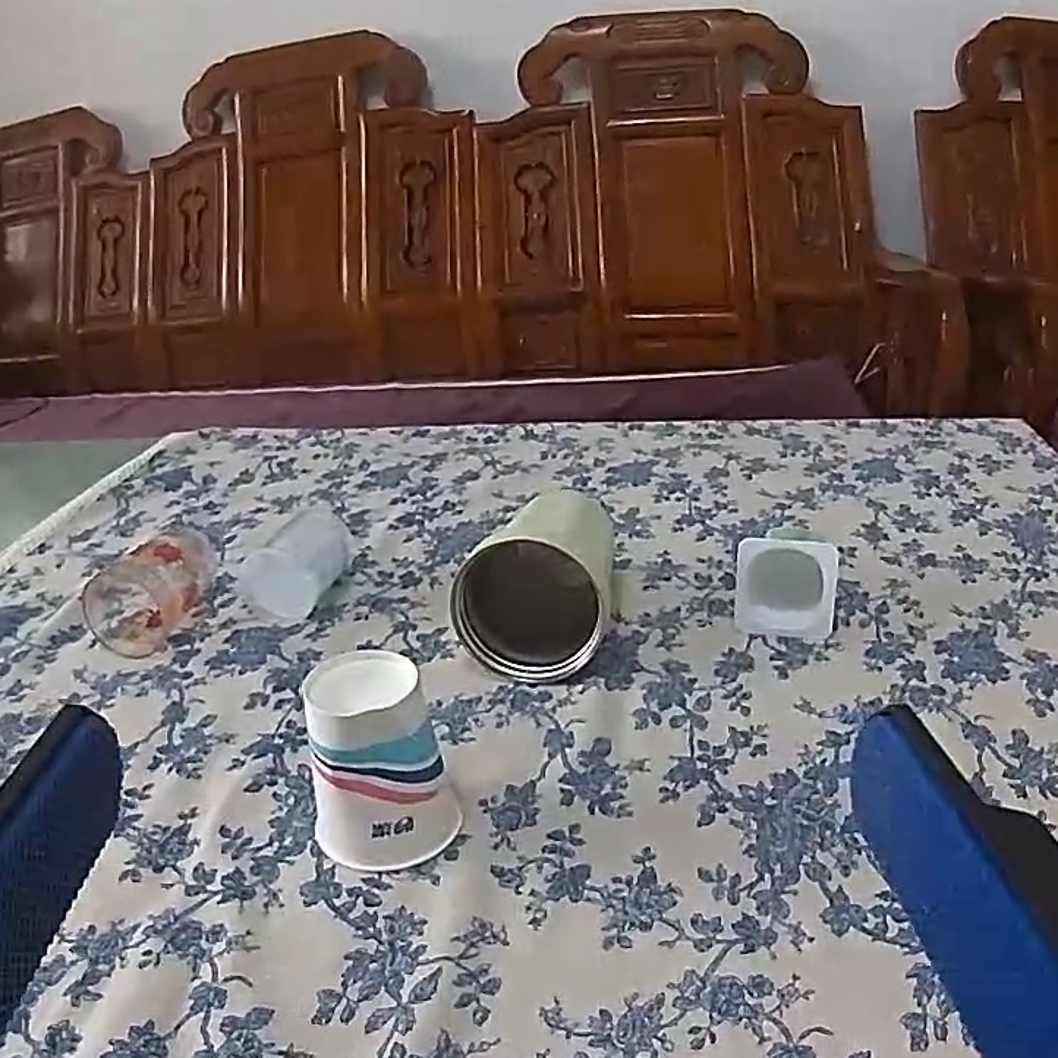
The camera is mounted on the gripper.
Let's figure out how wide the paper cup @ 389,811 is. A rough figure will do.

6 cm

